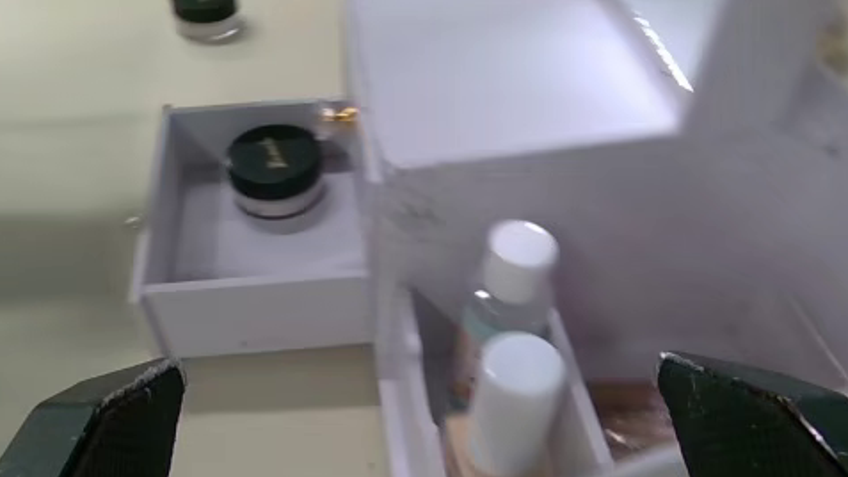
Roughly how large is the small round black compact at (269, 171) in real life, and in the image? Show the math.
Physical span ≈ 4.9 cm
Endpoints: (228, 171), (320, 171)
Apparent span = 320 − 228 = 92 px
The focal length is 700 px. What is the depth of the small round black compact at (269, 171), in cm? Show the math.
Depth = focal length × physical span ÷ apparent span = 700 × 4.9 ÷ 92 = 37.3 cm
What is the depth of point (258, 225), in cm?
38.2
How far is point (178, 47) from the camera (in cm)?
53.2
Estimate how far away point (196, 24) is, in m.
0.529
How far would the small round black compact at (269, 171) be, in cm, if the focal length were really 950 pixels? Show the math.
Depth = focal length × physical span ÷ apparent span = 950 × 4.9 ÷ 92 = 50.6 cm
